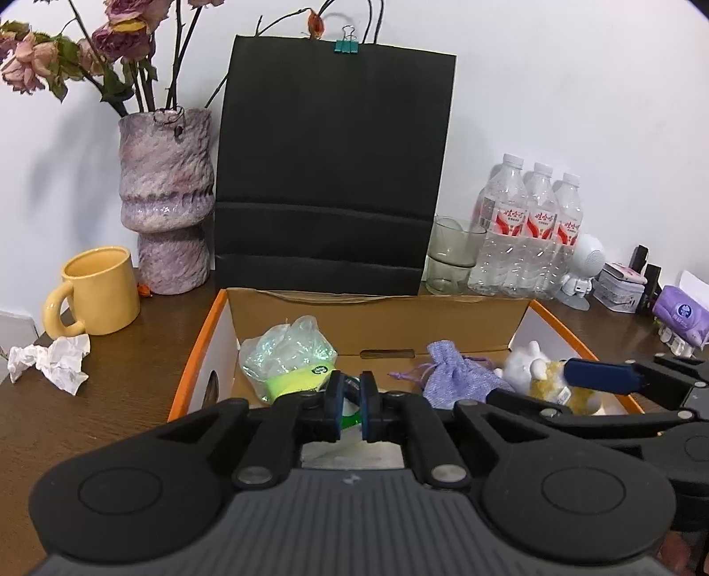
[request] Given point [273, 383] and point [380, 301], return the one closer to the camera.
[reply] point [273, 383]
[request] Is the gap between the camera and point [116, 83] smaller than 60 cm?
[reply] yes
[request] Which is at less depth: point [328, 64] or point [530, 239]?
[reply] point [328, 64]
